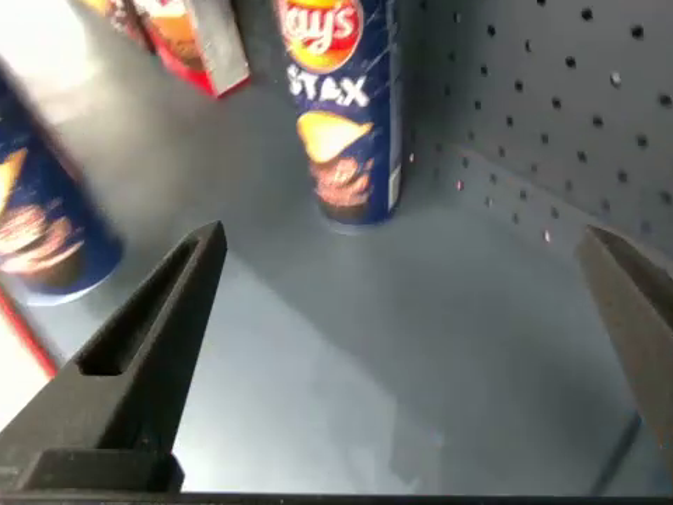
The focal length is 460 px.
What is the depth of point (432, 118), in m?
0.352
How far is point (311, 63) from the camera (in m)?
0.254
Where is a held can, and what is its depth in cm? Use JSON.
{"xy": [10, 183], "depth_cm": 22.8}
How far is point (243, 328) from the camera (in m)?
0.327
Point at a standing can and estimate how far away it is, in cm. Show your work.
Location: (342, 112)
Endpoints: (298, 114), (397, 108)
Apparent size = √((397 − 298)² + (114 − 108)²) = 99 px
True size ≈ 6.2 cm
Distance = focal length × true size ÷ apparent size = 460 × 6.2 ÷ 99 = 28.8 cm
